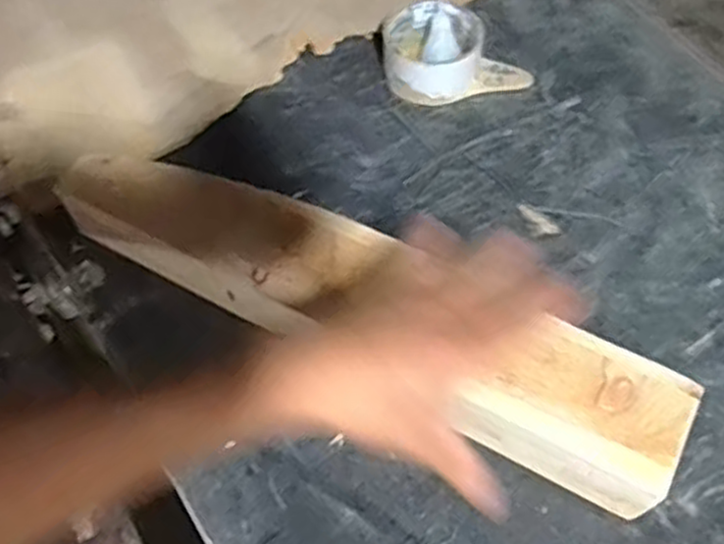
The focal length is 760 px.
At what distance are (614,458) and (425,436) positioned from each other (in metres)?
0.147

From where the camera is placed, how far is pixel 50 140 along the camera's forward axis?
629 mm

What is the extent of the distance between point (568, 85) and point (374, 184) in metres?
0.204

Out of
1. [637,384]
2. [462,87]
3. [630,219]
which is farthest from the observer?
[462,87]

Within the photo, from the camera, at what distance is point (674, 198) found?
0.615 metres

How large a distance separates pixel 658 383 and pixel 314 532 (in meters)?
0.237

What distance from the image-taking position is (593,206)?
611mm

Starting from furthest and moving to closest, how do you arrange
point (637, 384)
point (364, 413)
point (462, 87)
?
point (462, 87), point (637, 384), point (364, 413)

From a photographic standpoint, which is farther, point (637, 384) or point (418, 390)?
point (637, 384)

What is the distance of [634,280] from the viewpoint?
0.576 m

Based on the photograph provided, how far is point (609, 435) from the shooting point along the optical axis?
1.489ft

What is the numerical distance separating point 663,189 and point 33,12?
0.585m

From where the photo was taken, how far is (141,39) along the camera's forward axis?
0.692m

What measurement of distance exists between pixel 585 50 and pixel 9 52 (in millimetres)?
523

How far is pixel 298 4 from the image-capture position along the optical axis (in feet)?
2.327

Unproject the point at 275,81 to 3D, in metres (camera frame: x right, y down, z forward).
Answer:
(-0.077, -0.170, 0.677)

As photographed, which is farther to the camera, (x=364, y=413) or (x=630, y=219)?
(x=630, y=219)

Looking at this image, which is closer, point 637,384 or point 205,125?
point 637,384

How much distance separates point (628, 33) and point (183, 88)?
411 millimetres

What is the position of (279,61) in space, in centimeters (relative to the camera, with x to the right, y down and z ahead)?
(-7.5, -19.0, 68.6)

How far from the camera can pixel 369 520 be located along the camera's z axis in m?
0.487

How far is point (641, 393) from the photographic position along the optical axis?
46.9cm

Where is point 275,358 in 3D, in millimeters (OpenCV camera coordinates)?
(-41, 41, 353)
